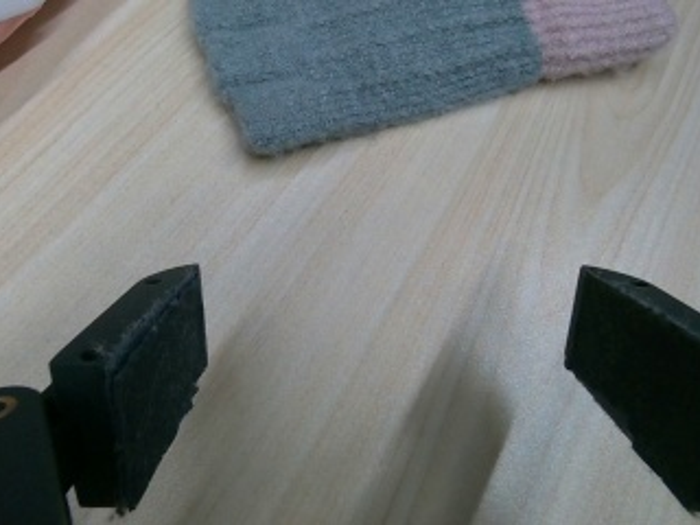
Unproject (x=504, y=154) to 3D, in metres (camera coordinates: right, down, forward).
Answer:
(0.048, -0.034, 0.148)

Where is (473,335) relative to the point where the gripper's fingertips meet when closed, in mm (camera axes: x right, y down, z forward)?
(23, 11, 9)

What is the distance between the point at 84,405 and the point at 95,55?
0.13 meters

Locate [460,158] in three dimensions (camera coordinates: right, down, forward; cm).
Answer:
(3.4, -3.2, 14.5)

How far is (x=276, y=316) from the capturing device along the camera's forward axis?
11.8 centimetres

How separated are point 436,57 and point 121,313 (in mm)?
120

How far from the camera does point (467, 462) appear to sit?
0.11m

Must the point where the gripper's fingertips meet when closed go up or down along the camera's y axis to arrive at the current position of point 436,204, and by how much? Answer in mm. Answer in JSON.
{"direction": "up", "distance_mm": 24}

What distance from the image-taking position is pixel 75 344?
0.06 metres

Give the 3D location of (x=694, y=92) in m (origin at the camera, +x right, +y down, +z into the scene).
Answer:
(0.125, -0.061, 0.171)

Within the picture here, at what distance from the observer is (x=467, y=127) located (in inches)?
5.94

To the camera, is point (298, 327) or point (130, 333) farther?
point (298, 327)

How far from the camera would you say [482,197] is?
141mm

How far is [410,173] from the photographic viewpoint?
14.1 centimetres

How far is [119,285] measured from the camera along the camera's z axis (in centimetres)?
11.6

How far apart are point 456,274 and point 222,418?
70mm

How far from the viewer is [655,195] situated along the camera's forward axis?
0.490ft

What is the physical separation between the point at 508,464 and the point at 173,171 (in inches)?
4.50

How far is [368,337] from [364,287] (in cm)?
1.3

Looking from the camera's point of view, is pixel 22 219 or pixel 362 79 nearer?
pixel 22 219

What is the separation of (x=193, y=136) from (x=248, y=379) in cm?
7.2

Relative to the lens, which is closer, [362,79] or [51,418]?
[51,418]

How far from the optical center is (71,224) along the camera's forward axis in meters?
0.12

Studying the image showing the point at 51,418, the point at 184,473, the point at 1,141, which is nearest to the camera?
the point at 51,418

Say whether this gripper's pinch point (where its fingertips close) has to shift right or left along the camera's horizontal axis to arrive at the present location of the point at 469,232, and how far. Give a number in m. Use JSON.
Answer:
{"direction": "right", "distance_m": 0.025}

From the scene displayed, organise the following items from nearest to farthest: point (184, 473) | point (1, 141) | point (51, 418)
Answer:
point (51, 418), point (184, 473), point (1, 141)

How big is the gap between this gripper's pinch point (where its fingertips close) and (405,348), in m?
0.02
